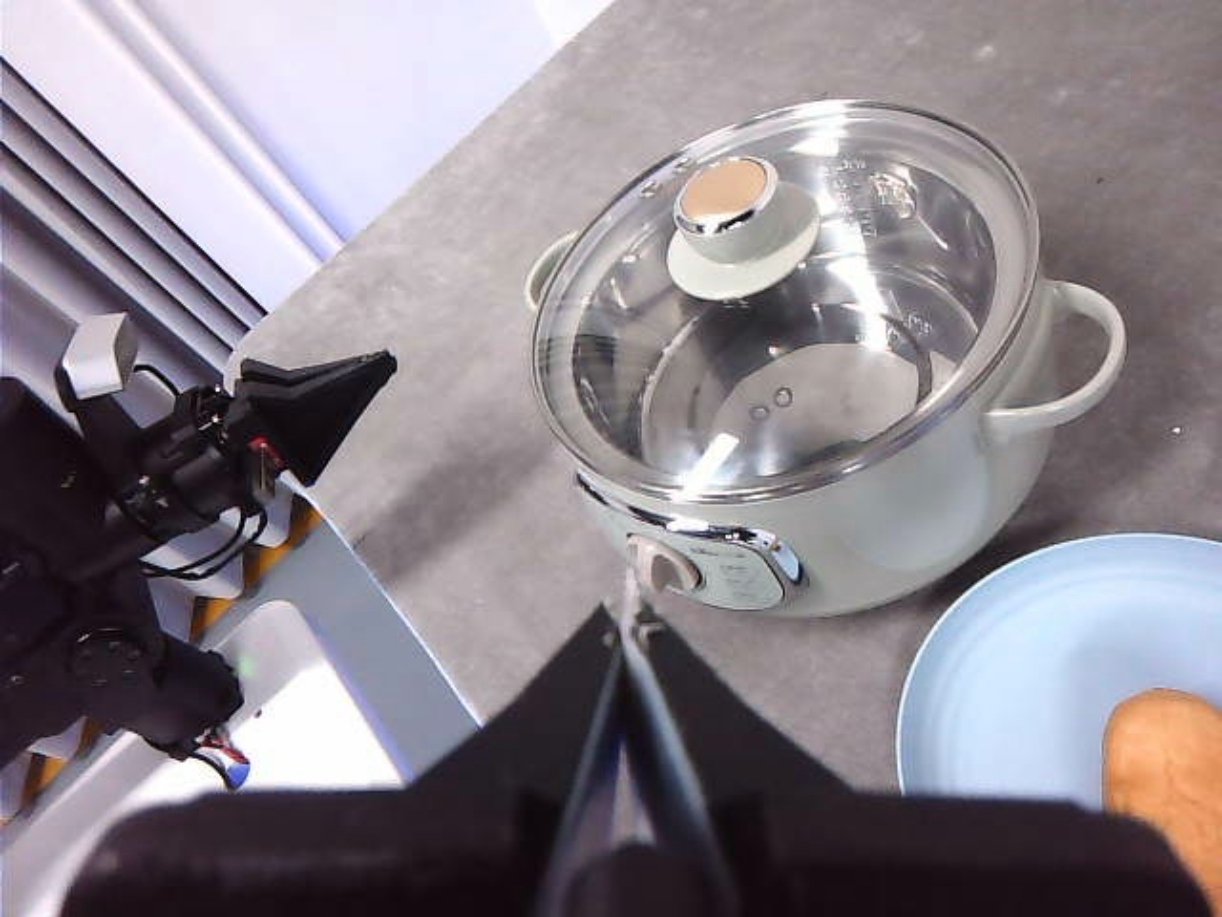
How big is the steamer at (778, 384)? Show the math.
Real size ≈ 22.8 cm
Edge pixels: (599, 511), (1035, 204)
Size in the image = sqrt((1035 - 599)^2 + (511 - 204)^2) = 533 px
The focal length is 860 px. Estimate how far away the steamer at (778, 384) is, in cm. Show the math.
Depth = focal length * real size / size in the image = 860 * 22.8 / 533 = 36.8 cm
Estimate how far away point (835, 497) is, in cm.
34.2
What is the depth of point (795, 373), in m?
0.51
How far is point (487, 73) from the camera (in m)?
1.47
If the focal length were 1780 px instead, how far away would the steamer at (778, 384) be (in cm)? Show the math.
Depth = focal length * real size / size in the image = 1780 * 22.8 / 533 = 76.1 cm
